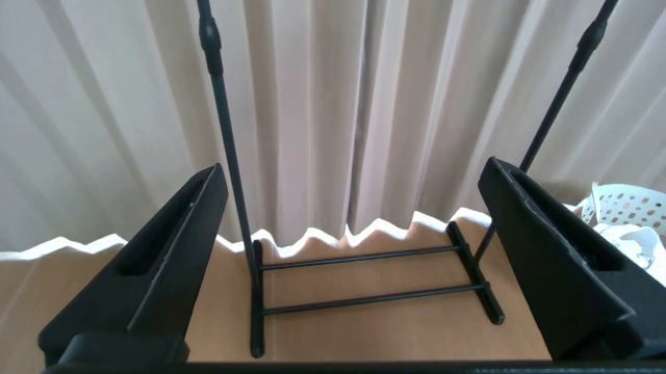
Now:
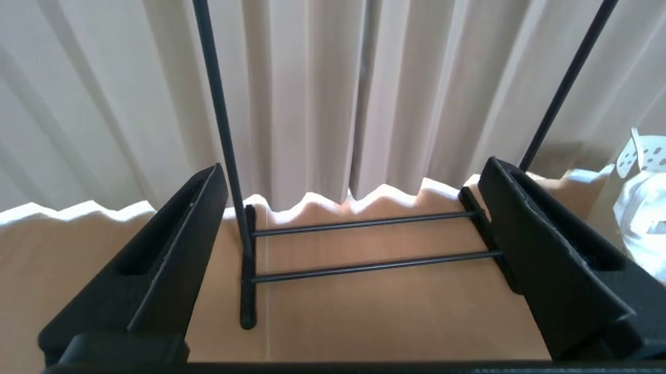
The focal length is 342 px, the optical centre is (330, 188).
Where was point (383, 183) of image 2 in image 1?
[377, 217]
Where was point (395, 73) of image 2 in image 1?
[387, 132]
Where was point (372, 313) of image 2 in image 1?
[367, 344]
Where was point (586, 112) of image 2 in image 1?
[560, 158]
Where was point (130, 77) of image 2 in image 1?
[155, 142]
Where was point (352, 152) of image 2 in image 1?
[349, 197]
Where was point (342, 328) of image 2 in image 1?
[341, 359]
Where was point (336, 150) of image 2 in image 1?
[335, 195]
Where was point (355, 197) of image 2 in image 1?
[352, 232]
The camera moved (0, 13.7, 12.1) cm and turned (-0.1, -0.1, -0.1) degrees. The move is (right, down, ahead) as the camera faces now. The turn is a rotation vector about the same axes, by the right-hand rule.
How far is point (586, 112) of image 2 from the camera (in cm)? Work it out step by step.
Same point in image 1: (560, 158)
Lens distortion: small
Without the rotation = (560, 158) rotated by (0.1, 0.1, 0.1) degrees = (561, 158)
Shift in y = 158 − 112 = 46 px
Pixels from centre = 158 − 188 = -30 px
Depth = (focal length × move down − pixels from centre × move ahead) ÷ shift = (342 × 13.7 − (-30) × 12.1) ÷ 46 = (4685.4 − (-363)) ÷ 46 = 5048.4 ÷ 46 = 109.7 cm
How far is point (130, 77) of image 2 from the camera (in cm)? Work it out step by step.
Same point in image 1: (155, 142)
Lens distortion: small
Without the rotation = (155, 142) rotated by (0.1, 0.1, 0.1) degrees = (156, 141)
Shift in y = 141 − 77 = 64 px
Pixels from centre = 141 − 188 = -47 px
Depth = (focal length × move down − pixels from centre × move ahead) ÷ shift = (342 × 13.7 − (-47) × 12.1) ÷ 64 = (4685.4 − (-568.7)) ÷ 64 = 5254.1 ÷ 64 = 82.1 cm
